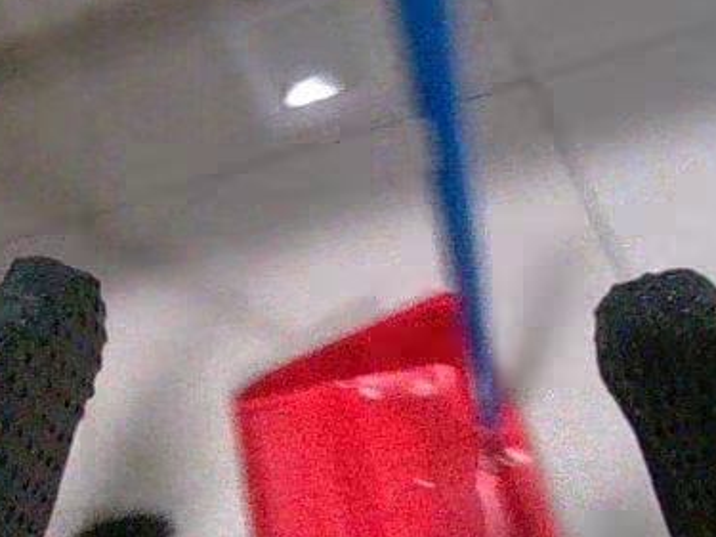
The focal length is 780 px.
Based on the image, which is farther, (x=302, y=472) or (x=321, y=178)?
(x=321, y=178)

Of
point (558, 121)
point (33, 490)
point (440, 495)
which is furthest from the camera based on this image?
point (558, 121)

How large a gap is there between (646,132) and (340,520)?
0.49 metres

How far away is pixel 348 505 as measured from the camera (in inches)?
27.22

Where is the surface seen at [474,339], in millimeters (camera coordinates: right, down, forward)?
(68, 42, 465)

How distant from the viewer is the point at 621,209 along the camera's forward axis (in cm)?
77.6

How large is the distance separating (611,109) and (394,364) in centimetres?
36.4

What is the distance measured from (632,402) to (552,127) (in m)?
0.77

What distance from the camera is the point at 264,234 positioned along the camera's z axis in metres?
0.85

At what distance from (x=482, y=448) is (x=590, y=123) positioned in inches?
14.49

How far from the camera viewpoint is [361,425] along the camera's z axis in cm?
72.1

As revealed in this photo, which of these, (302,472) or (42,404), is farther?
(302,472)

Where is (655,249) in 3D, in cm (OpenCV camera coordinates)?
(28.2, -1.9, 74.9)

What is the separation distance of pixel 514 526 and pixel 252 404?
0.867 ft

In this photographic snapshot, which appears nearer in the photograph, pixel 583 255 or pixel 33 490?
pixel 33 490

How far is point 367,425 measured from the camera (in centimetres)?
72.0

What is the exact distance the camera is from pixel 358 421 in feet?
2.38

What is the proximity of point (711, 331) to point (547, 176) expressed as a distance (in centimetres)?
75.0

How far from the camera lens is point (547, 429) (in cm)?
69.1

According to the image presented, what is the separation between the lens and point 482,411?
1.878 ft

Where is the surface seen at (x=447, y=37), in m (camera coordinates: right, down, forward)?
(0.029, -0.076, 0.251)

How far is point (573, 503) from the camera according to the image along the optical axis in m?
0.66

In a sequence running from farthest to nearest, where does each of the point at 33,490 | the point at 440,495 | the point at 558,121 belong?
the point at 558,121
the point at 440,495
the point at 33,490
